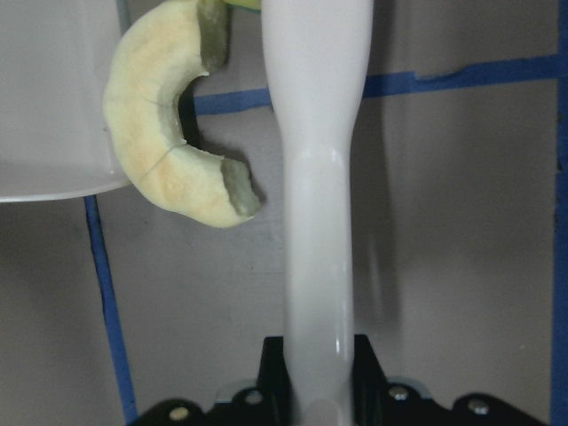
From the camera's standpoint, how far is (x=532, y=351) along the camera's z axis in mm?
203

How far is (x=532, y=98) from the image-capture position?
0.592ft

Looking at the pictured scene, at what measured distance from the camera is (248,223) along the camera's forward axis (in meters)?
0.216

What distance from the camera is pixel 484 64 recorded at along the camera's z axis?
18.1 cm

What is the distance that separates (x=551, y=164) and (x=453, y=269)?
6.4 cm

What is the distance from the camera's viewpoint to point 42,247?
9.49 inches

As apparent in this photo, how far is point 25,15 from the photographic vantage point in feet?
0.699

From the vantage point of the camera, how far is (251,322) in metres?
0.227

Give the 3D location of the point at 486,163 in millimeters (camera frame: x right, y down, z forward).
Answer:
(93, -23, 189)

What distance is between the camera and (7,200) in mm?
185

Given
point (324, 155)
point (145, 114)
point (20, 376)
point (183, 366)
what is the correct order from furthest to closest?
1. point (20, 376)
2. point (183, 366)
3. point (145, 114)
4. point (324, 155)

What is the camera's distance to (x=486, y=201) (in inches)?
7.59

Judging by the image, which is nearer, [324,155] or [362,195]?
[324,155]

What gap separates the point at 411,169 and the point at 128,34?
0.143 metres

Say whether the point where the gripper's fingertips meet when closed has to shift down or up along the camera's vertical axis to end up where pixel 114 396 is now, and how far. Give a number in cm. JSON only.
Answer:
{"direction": "down", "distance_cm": 5.5}

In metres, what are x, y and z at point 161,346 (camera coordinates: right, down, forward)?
(-0.072, 0.077, 0.241)

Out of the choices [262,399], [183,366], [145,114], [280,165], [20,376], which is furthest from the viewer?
[20,376]

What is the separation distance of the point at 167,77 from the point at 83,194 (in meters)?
0.068

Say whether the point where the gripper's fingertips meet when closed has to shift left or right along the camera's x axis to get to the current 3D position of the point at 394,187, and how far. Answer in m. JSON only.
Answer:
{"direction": "right", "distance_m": 0.041}

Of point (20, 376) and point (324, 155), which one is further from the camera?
point (20, 376)

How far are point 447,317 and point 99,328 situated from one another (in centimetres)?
19.7

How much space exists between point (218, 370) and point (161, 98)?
15.2 cm

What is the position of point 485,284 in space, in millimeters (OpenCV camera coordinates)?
(97, 34, 201)

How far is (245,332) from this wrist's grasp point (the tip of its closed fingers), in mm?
77

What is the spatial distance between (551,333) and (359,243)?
10.2 cm

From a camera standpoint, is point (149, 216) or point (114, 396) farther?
point (114, 396)

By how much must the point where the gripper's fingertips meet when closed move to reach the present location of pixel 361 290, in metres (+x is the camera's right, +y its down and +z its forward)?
(0.027, -0.018, 0.052)
